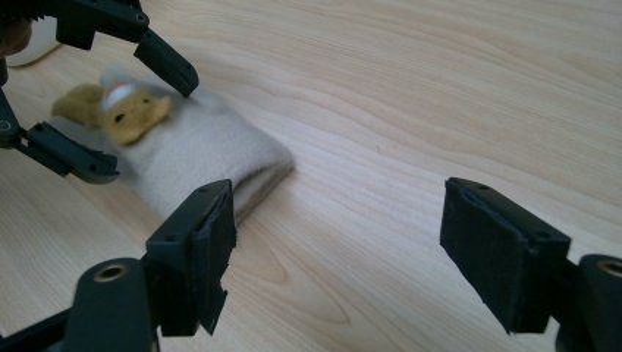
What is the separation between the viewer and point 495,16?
0.266m

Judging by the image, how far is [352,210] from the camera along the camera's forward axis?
0.637ft

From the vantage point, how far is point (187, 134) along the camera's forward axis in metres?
0.192

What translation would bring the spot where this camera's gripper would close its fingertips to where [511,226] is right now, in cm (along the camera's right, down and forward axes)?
(3.6, 0.5, -4.1)

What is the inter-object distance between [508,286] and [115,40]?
0.397 metres

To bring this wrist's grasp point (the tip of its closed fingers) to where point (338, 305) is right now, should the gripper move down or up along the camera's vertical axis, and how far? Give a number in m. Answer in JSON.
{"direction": "down", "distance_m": 0.062}

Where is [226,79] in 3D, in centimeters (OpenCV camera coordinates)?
(-7.2, -8.2, 27.3)

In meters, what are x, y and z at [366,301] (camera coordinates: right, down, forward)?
(0.029, 0.066, 0.167)

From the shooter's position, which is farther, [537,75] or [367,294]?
[537,75]

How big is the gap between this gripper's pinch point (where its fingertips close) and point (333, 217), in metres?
0.084

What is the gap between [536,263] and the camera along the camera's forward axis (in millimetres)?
65

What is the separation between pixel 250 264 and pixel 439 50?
21.7 centimetres

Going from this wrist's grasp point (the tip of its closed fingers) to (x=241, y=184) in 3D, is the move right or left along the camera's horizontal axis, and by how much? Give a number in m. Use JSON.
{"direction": "left", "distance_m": 0.048}

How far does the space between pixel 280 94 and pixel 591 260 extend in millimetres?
223

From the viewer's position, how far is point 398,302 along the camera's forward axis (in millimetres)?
164

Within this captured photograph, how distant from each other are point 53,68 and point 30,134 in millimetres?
239

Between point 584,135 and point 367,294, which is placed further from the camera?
point 584,135

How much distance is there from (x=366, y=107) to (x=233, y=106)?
10.4 cm

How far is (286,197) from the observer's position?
206 mm

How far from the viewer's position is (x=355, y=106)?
0.237 meters

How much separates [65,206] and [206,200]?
206 millimetres

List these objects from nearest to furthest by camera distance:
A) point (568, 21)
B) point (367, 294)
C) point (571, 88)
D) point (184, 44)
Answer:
1. point (367, 294)
2. point (571, 88)
3. point (568, 21)
4. point (184, 44)

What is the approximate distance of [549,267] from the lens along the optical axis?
0.215 ft

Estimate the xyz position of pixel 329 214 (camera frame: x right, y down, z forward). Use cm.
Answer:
(1.2, 2.4, 19.5)

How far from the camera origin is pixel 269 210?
0.202 m

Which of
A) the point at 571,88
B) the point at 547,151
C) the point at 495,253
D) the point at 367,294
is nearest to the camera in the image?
the point at 495,253
